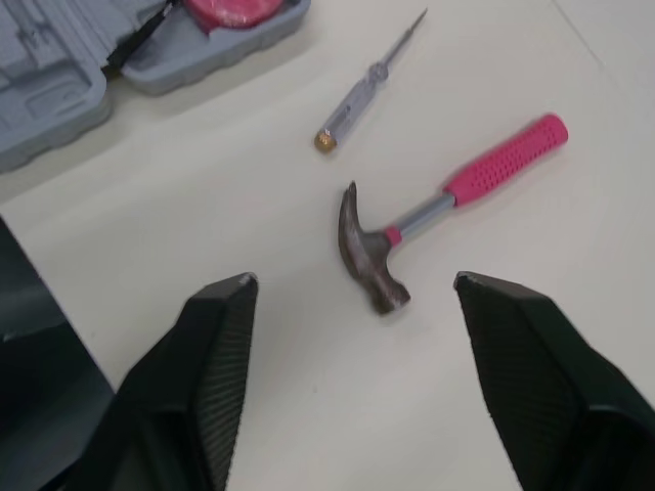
Which is nearer to the camera, would you say: point (555, 18) or point (360, 305)?
point (360, 305)
Quick one: depth of the hammer at (424, 213) in inches? A rough figure will do. Digits only.
9
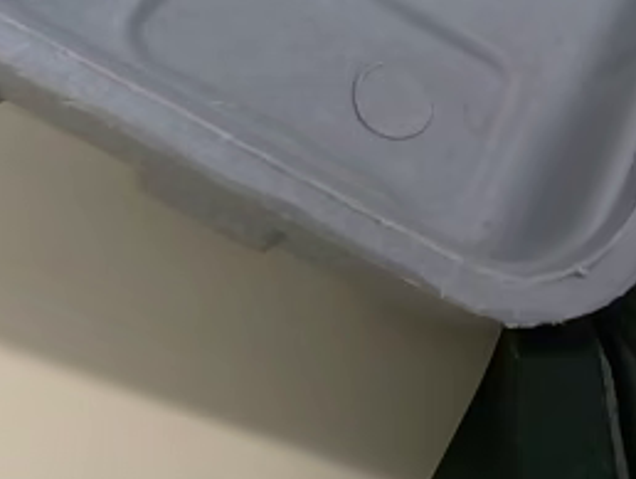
Which is nearer to the camera, would you say: point (469, 20) or point (558, 467)?
point (558, 467)
Quick one: depth of point (513, 23) in inches? A rough figure will do. Digits only.
4
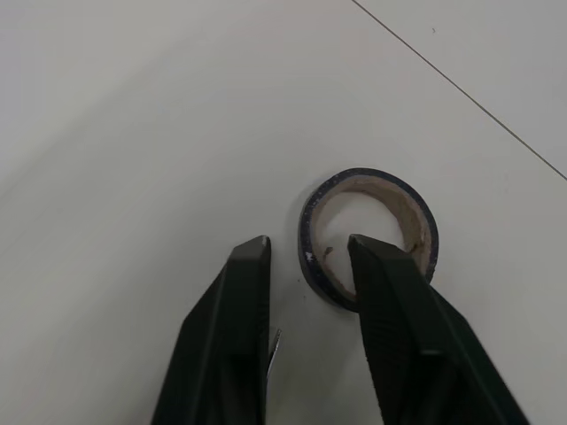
Which is nearer to the camera, would you say: the tape roll at (412, 217) or point (233, 282)?
point (233, 282)
Quick one: depth of point (65, 157) in inches? A rough figure will do. Digits only.
4
